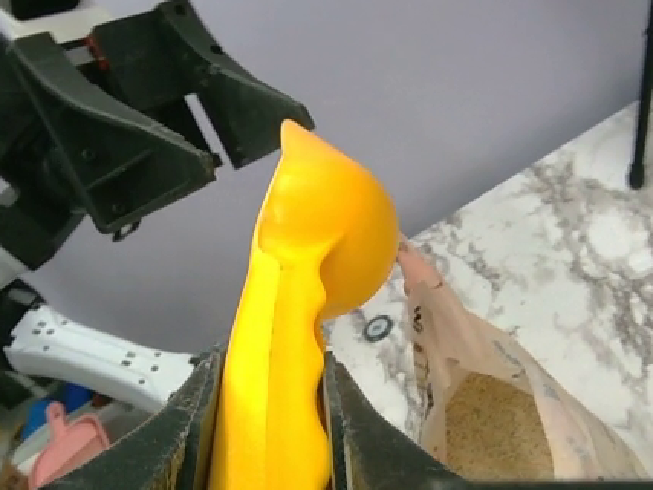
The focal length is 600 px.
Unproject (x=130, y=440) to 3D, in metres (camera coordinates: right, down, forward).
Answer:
(-0.031, 0.031, 0.092)

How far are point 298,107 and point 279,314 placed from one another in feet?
0.591

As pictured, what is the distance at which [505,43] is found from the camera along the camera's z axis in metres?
0.756

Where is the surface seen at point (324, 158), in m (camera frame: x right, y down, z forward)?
(-0.001, -0.027, 0.195)

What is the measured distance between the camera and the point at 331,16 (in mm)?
716

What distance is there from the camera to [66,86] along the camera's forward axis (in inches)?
11.16

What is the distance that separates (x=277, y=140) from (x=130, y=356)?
36.5 centimetres

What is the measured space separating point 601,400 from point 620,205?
0.247 metres

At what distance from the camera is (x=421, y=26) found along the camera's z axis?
0.735 metres

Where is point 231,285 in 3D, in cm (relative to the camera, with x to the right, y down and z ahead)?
(-14.0, 6.0, 88.1)

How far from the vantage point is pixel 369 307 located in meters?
0.770

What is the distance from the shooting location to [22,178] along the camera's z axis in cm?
39.9

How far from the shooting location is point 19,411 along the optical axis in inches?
104.47

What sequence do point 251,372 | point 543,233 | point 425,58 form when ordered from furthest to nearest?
point 425,58, point 543,233, point 251,372

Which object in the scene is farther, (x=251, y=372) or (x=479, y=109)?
(x=479, y=109)

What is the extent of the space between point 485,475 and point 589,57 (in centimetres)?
57.4

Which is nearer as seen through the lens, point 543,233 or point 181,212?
point 543,233

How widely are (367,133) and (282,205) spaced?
62.8 cm

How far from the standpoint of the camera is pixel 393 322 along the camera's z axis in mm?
722

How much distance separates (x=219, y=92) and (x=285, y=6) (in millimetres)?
418

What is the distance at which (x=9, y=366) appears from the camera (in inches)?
23.55

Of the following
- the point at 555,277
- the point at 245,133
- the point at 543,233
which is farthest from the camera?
the point at 543,233

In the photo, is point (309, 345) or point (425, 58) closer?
point (309, 345)
